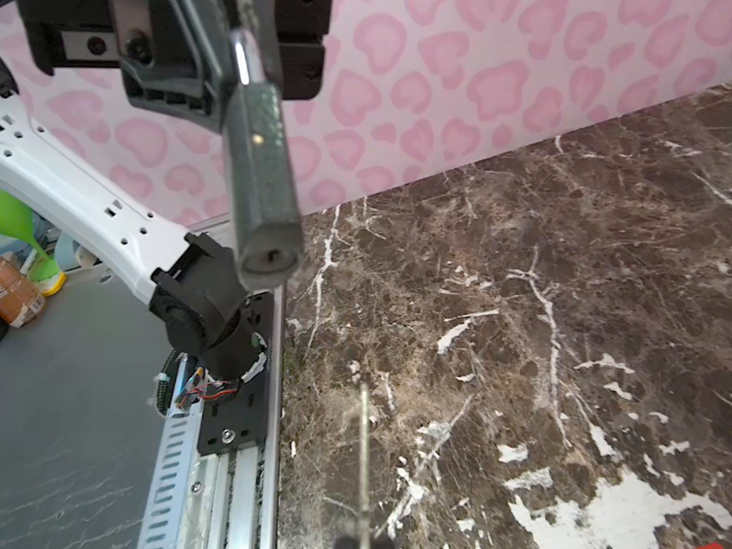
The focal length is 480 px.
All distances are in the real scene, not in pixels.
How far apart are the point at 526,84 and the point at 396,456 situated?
0.54 meters

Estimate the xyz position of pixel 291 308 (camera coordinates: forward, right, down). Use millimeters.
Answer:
(584, -92, 40)

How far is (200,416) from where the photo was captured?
19.65 inches

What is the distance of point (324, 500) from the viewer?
0.40 metres

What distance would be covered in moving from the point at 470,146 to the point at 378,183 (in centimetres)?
15.4

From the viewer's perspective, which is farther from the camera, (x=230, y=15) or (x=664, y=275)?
(x=664, y=275)

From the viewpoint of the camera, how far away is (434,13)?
642 millimetres

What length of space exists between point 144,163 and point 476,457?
613mm

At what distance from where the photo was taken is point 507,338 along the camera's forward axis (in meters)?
0.47

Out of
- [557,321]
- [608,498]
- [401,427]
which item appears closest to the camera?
[608,498]

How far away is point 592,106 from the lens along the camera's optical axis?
735 mm

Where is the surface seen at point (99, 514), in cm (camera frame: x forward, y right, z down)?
(44.9, -25.7, 21.6)

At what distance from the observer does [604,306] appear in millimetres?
461

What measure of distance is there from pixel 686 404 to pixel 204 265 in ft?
1.38

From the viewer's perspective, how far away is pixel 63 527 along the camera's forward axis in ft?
1.47

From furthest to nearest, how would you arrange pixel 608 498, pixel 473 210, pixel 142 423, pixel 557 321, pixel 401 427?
pixel 473 210 → pixel 142 423 → pixel 557 321 → pixel 401 427 → pixel 608 498

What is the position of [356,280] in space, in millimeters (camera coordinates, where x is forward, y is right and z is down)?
(584, -12, 8)

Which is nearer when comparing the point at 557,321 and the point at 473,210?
the point at 557,321

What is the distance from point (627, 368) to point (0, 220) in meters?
0.85

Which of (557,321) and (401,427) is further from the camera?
(557,321)

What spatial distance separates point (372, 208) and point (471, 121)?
0.20 m

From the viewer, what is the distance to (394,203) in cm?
67.7

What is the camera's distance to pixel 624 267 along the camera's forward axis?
489 millimetres
